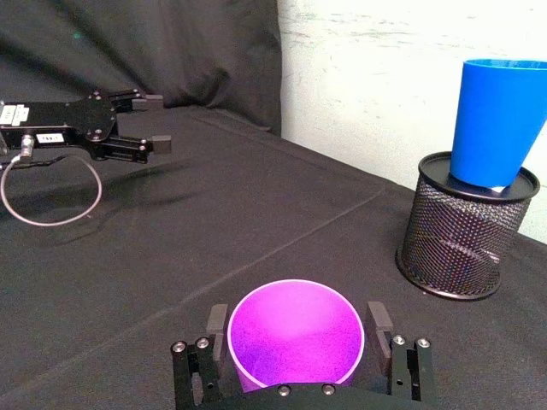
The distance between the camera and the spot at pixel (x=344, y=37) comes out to 30.1 in.
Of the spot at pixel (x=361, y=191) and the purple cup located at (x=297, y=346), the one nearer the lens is the purple cup located at (x=297, y=346).
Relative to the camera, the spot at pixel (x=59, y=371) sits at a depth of 8.9 in.
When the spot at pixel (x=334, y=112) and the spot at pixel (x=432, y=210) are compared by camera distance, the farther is the spot at pixel (x=334, y=112).
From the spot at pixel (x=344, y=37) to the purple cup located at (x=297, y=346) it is 30.0 in.
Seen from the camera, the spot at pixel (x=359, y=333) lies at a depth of 5.7 in.
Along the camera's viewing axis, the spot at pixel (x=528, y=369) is 8.8 in out.
